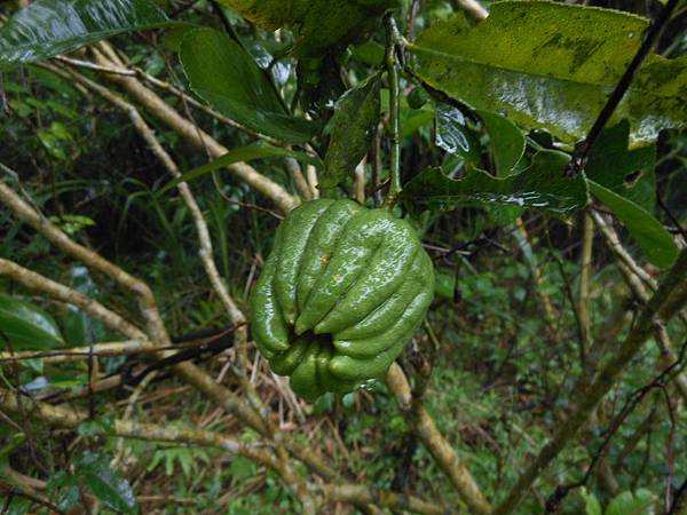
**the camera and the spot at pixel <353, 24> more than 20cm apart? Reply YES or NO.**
YES

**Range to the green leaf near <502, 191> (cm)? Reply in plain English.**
In this image, the depth of the green leaf near <502, 191> is roughly 36.0cm.

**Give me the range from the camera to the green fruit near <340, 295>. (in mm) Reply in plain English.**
The z-distance from the camera to the green fruit near <340, 295> is 359mm.

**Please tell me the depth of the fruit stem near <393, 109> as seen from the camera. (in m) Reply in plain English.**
The fruit stem near <393, 109> appears at a camera distance of 0.386m.

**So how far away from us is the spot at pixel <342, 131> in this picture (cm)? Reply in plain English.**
In camera coordinates, the spot at pixel <342, 131> has a depth of 38.0cm.

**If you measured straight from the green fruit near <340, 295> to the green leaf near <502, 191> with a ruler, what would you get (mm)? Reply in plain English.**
Straight-line distance, the green fruit near <340, 295> to the green leaf near <502, 191>: 98mm.

